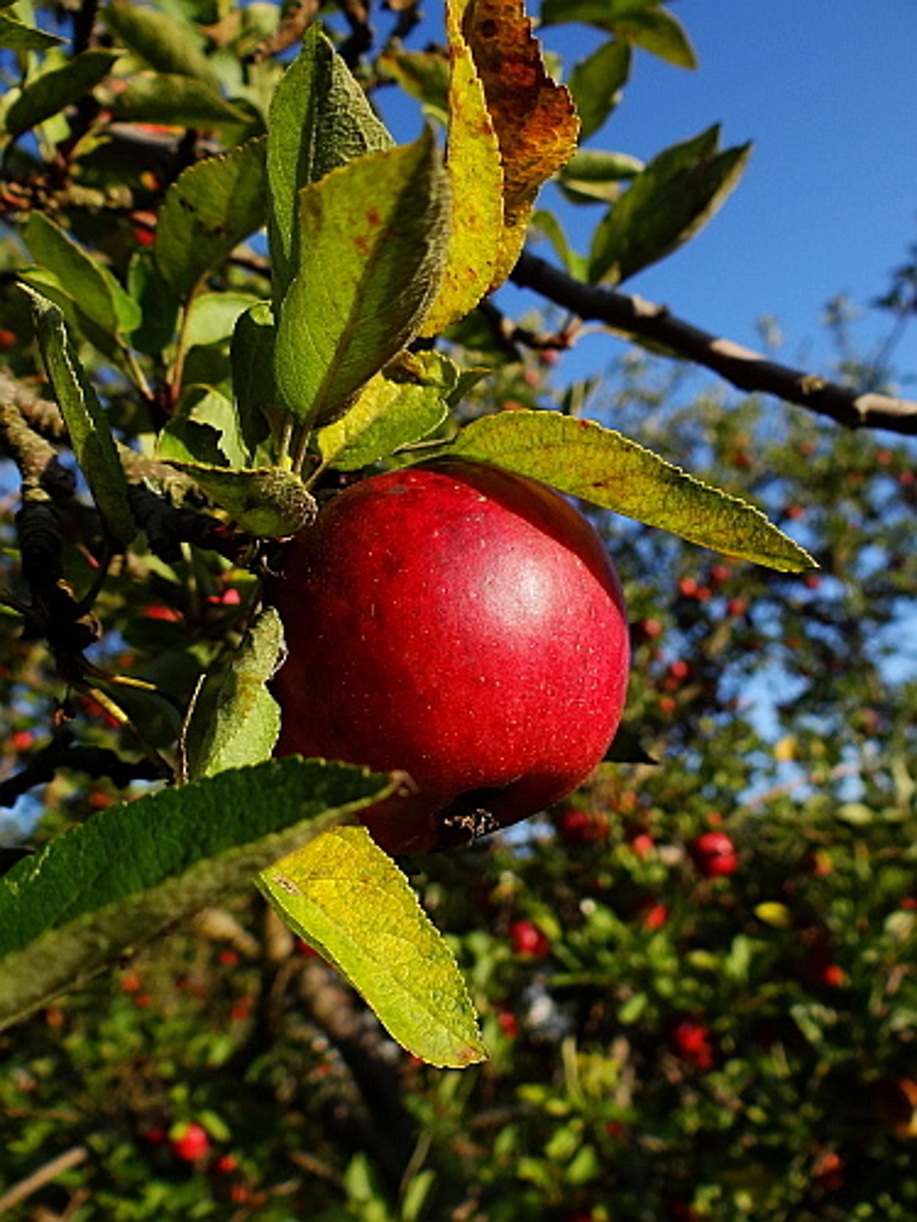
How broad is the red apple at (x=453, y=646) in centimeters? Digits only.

6.7

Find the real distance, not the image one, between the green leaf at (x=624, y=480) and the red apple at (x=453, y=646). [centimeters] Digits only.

4.2

